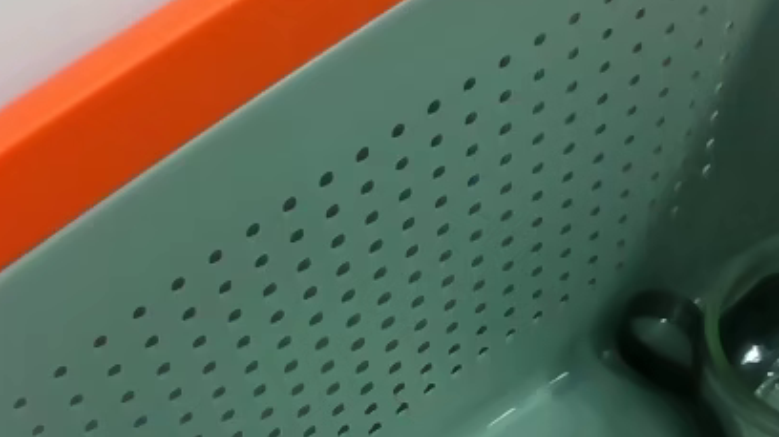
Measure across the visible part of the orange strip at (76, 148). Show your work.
Physical span ≈ 2.3 cm
Endpoints: (35, 87), (108, 195)
Apparent span = √((108 - 35)² + (195 - 87)²) = 130 px
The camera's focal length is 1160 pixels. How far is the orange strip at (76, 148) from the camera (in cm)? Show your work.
Distance = focal length × physical span / apparent span = 1160 × 2.3 / 130 = 20.5 cm
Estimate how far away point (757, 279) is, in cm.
33.6
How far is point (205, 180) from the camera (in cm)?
22.4
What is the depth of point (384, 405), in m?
0.323
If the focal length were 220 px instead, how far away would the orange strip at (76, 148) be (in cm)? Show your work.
Distance = focal length × physical span / apparent span = 220 × 2.3 / 130 = 3.9 cm
